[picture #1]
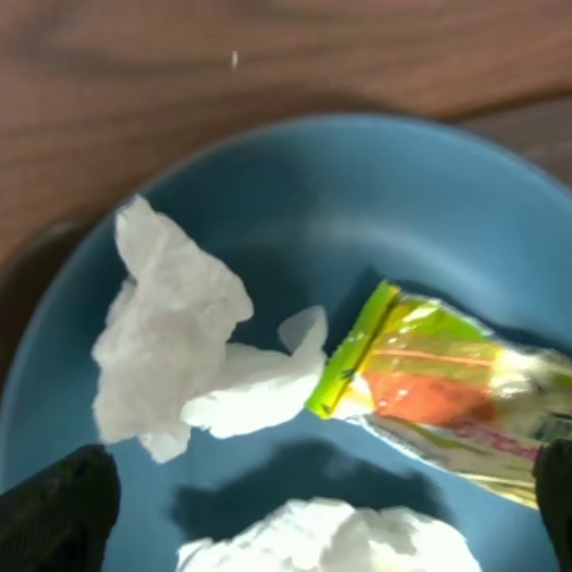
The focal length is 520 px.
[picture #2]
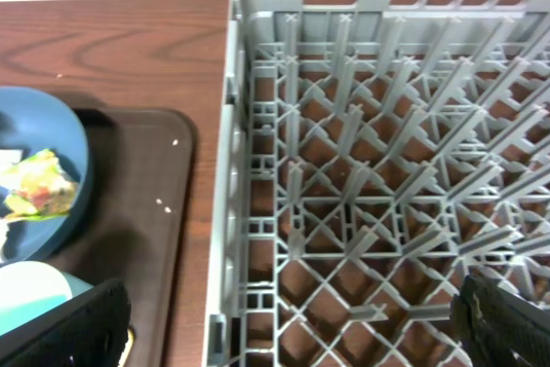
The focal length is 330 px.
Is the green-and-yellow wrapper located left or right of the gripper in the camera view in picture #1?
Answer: right
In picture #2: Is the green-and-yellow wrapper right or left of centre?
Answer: left
